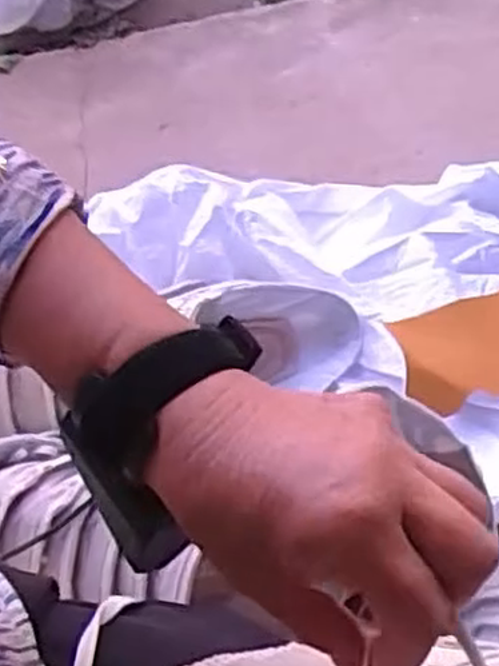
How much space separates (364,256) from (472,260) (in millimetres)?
120

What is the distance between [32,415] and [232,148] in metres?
0.559

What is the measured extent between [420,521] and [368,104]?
1055 mm

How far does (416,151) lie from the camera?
3.990 feet

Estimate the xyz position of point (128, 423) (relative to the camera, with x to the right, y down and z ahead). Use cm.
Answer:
(-4.2, 3.2, 31.9)

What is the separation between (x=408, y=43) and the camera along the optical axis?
1334mm

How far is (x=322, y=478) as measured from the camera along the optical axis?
0.948ft

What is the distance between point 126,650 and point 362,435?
17.4 centimetres

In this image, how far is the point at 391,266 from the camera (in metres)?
0.996

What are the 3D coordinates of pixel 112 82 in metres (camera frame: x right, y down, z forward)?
(-0.205, -0.376, 1.348)

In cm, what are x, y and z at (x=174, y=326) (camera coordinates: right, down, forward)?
(-2.8, -0.3, 33.6)

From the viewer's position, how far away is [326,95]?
129.5 cm

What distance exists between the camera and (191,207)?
3.322ft

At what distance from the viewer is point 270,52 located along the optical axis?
139.3cm

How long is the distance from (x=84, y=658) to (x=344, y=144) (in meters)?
0.943

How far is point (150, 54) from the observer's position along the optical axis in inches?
55.49

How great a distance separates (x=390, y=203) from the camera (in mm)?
1061
